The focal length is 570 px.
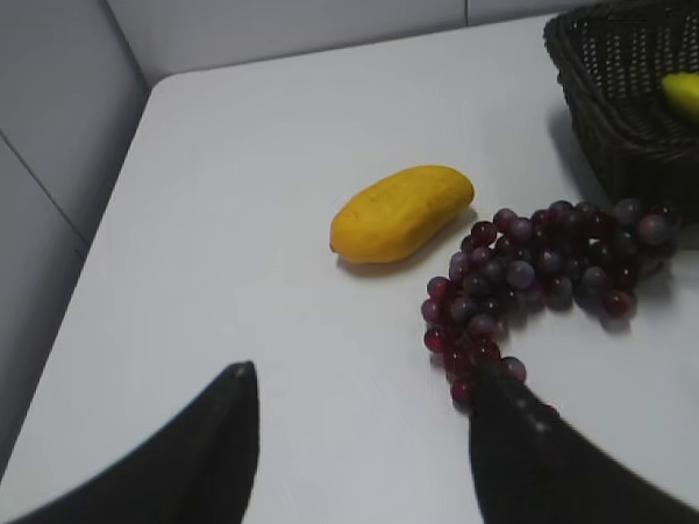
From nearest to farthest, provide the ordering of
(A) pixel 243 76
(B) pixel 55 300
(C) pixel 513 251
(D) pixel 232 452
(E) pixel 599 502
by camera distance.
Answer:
(E) pixel 599 502
(D) pixel 232 452
(C) pixel 513 251
(B) pixel 55 300
(A) pixel 243 76

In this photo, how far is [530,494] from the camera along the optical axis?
8.4cm

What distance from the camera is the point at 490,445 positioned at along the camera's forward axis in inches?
4.10

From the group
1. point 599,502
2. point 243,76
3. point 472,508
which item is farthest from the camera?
point 243,76

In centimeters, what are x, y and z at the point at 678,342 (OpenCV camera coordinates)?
(21.1, 5.1, 37.2)

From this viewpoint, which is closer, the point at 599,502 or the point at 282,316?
the point at 599,502

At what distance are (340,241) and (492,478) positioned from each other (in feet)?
1.079

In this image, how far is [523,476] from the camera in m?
0.088

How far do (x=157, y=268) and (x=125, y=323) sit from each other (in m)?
0.056

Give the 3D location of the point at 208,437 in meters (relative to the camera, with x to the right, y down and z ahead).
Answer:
(-0.022, 0.027, 0.089)

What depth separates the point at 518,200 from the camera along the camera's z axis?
0.475 meters

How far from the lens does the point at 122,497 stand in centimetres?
7.2

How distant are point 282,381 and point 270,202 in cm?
18.5

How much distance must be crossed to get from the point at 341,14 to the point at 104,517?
27.84 inches

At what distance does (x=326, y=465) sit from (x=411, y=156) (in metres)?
0.295

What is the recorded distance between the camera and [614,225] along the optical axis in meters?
0.377

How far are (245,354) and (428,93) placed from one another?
1.125 ft

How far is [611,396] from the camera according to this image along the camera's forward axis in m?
0.355

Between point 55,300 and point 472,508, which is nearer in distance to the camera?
point 472,508

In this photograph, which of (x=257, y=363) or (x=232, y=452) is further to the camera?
(x=257, y=363)

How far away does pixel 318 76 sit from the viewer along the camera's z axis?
0.651 m

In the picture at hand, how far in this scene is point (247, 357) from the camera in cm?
41.0

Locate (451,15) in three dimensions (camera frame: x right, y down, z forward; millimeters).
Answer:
(124, -299, 691)
